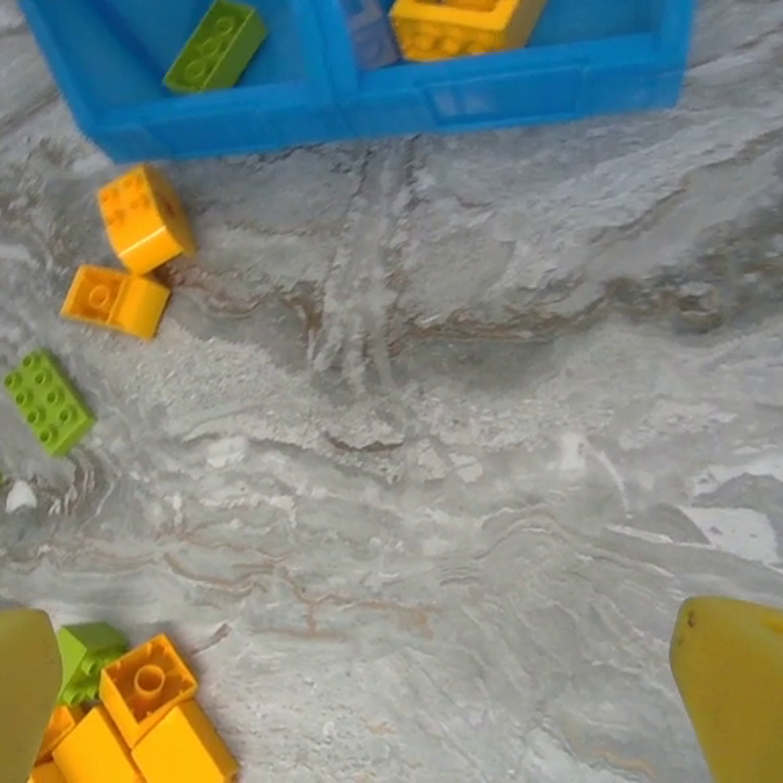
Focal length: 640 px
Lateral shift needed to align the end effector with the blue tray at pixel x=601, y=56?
10.2 centimeters right, approximately.
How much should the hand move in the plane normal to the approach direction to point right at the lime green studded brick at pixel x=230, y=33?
It's 7.6 centimeters left and 10.5 centimeters up in the gripper's frame.
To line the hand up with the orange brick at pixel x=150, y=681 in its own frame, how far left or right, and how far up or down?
Aligning the claw with the orange brick at pixel x=150, y=681 in the gripper's frame takes 9.7 centimeters left and 17.7 centimeters down.
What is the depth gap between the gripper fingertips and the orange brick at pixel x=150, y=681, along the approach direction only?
About 14.1 centimeters along the axis.
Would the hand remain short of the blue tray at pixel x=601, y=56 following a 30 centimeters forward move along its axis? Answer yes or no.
no
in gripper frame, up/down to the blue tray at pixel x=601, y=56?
Looks like 8.6 centimeters up.
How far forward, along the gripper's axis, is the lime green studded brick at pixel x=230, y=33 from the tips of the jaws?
Roughly 36.6 centimeters ahead of the tips.
